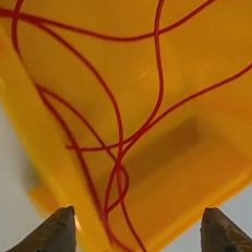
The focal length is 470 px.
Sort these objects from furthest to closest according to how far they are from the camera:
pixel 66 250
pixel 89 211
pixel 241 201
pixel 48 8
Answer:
1. pixel 241 201
2. pixel 48 8
3. pixel 89 211
4. pixel 66 250

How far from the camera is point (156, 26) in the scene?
0.797 ft

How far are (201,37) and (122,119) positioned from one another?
0.059 metres

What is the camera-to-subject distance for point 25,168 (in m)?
0.235

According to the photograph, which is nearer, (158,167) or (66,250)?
(66,250)

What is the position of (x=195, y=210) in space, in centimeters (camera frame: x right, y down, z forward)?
(3.7, 4.4, 24.1)

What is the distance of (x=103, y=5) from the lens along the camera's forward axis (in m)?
0.231

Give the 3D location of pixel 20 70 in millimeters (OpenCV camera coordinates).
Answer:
(-32, -17, 146)

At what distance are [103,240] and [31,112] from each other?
0.187 feet

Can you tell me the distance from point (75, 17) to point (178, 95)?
7.3 cm

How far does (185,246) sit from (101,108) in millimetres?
117

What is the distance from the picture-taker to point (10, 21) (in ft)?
0.703

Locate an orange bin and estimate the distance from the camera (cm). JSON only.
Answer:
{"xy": [223, 160], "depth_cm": 25.9}

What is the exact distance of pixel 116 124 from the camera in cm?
25.1

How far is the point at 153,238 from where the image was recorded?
9.08 inches

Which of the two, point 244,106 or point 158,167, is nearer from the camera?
point 244,106

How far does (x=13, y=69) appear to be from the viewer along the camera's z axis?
145 millimetres

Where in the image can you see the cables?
(116,166)

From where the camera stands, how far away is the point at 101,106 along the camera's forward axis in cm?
24.5
